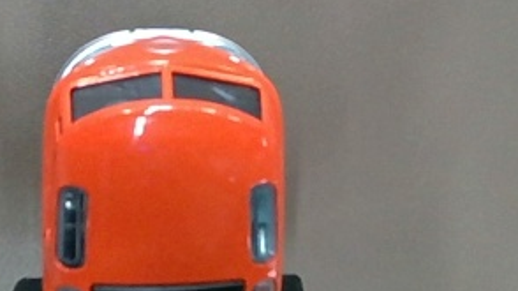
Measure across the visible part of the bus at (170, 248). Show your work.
Real size ~ 4.4 cm
Edge pixels: (43, 248), (281, 248)
Size in the image = 281 - 43 = 238 px
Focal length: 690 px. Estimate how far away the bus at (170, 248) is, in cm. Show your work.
Distance from the camera = focal length * real size / size in the image = 690 * 4.4 / 238 = 12.8 cm
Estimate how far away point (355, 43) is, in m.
0.178
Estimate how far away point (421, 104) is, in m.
0.181
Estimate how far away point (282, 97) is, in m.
0.176
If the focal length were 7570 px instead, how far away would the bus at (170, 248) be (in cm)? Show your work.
Distance from the camera = focal length * real size / size in the image = 7570 * 4.4 / 238 = 139.9 cm
